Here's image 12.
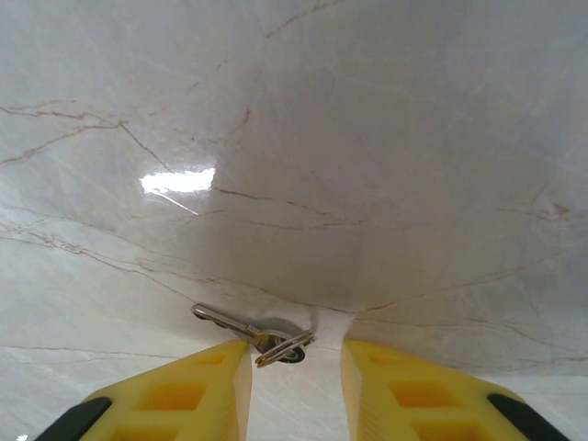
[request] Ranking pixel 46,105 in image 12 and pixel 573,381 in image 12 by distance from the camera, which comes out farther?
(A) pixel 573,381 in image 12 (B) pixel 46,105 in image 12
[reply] A
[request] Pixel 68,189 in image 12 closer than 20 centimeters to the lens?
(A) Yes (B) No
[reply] A
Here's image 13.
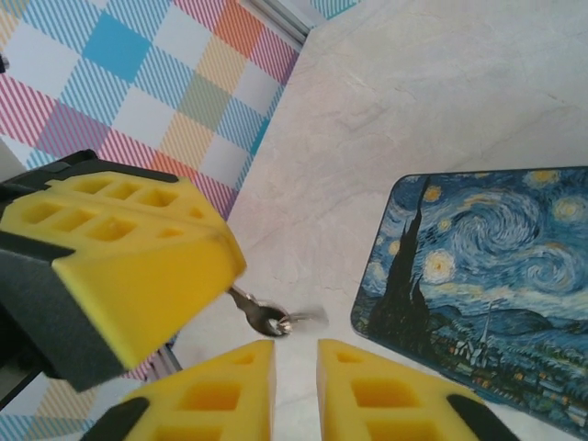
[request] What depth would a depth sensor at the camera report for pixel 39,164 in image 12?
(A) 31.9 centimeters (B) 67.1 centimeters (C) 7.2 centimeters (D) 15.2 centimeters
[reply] C
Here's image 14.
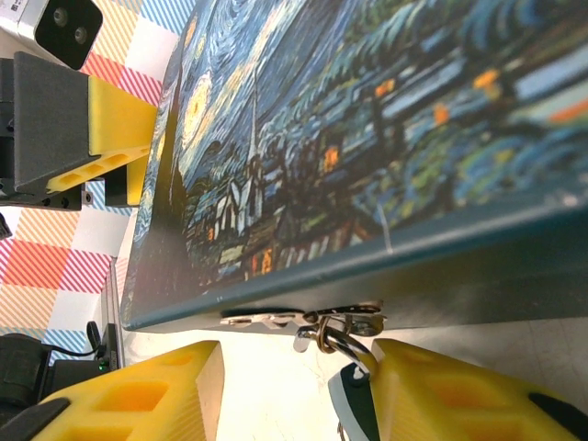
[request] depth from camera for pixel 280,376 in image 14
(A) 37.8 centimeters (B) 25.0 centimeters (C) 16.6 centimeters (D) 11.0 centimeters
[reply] C
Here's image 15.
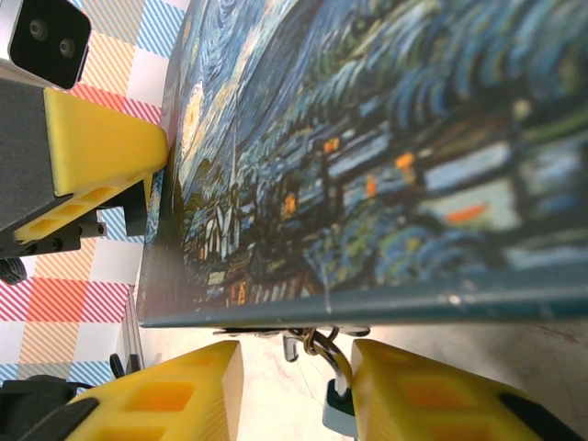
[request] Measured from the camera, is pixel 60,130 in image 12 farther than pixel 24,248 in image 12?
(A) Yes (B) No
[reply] B
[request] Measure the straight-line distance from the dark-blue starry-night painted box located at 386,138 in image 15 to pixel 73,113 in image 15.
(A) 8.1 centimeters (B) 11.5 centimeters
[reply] B
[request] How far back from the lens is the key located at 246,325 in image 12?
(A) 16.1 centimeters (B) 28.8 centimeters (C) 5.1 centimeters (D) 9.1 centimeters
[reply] D
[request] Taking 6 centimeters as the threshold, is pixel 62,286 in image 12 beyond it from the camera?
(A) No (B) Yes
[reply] B
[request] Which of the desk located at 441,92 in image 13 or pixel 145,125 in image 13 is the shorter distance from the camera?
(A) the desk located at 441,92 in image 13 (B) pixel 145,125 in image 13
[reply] A
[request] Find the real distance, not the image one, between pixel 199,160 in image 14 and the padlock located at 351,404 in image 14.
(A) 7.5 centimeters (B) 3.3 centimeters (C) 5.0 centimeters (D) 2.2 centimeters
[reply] A
